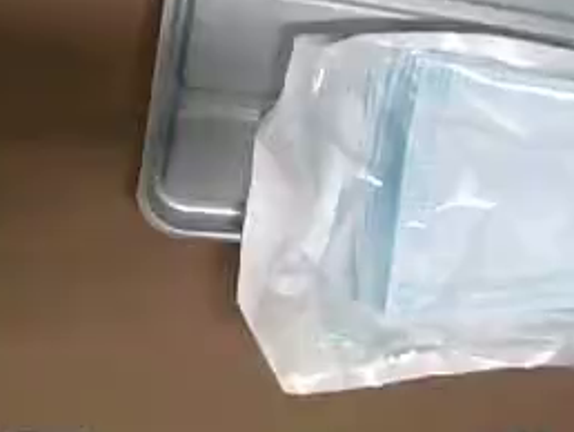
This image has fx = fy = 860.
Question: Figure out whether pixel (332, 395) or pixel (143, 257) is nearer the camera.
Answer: pixel (143, 257)

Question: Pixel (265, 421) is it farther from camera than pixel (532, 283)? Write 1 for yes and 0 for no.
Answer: 1

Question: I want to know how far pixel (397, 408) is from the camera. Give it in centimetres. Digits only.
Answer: 40.1

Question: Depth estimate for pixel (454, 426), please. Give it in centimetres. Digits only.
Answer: 41.4

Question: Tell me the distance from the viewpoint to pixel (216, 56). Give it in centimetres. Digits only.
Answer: 27.6

